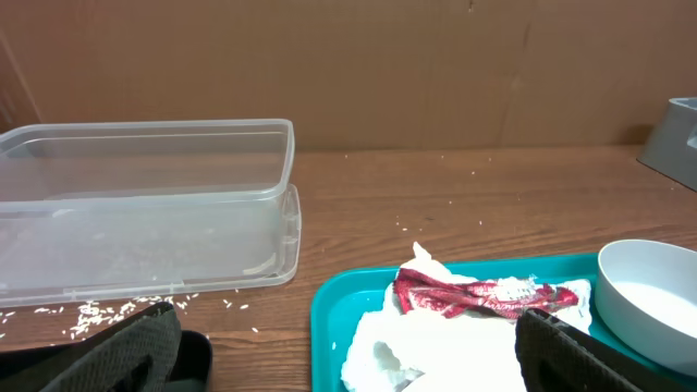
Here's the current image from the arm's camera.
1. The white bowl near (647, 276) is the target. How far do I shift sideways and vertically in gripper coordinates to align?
right by 27.8 cm, down by 13.8 cm
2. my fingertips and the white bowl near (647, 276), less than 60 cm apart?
yes
